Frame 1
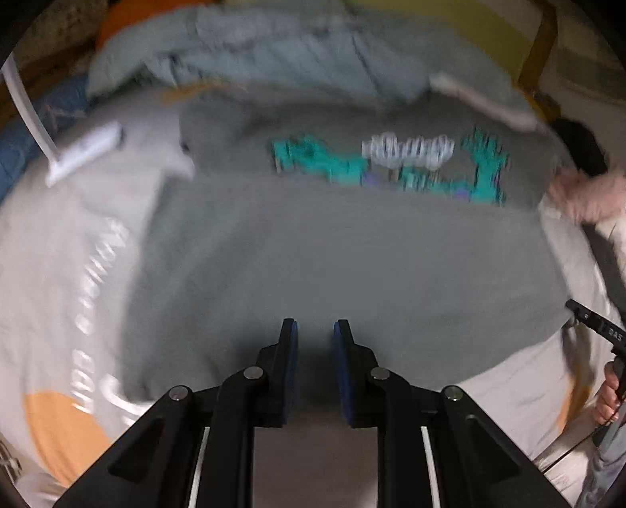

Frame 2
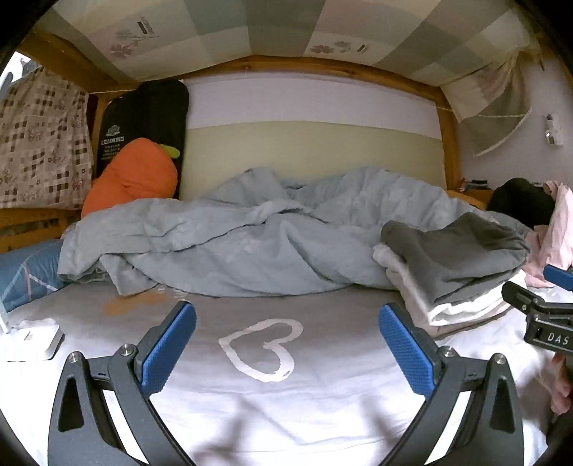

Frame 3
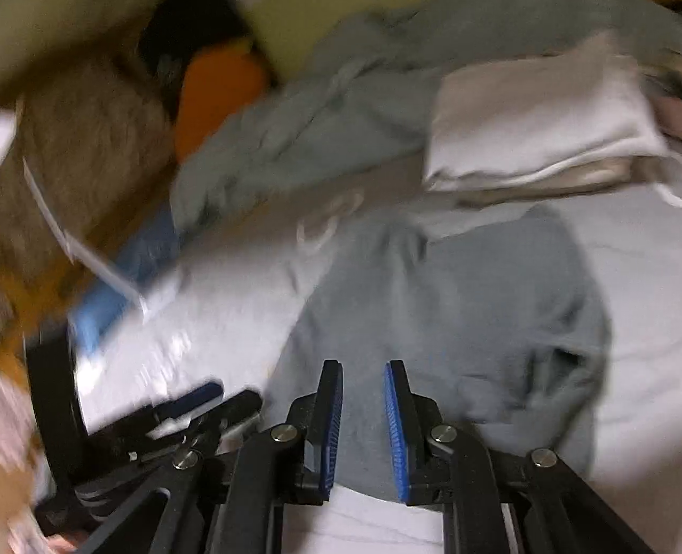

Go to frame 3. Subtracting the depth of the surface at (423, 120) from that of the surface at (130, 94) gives 49.2 cm.
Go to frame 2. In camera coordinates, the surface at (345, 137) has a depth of 95.6 cm.
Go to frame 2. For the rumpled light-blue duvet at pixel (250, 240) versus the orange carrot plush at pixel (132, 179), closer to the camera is the rumpled light-blue duvet.
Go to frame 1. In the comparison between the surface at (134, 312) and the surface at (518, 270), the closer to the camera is the surface at (134, 312).
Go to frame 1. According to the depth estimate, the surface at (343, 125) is 32.5 cm from the camera.
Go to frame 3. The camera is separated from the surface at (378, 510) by 16.5 cm.
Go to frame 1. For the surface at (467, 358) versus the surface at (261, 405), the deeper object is the surface at (467, 358).
